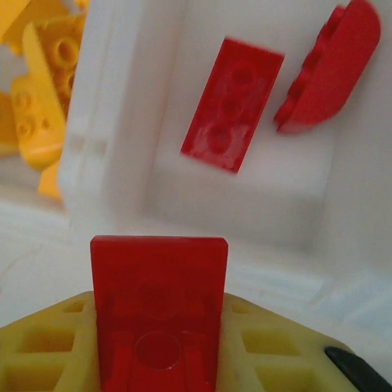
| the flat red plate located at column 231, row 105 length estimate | 2.4in |
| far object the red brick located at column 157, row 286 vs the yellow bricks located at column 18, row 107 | The yellow bricks |
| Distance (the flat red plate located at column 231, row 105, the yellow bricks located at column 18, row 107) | 4.7in |
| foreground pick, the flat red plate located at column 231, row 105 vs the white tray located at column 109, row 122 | The white tray |
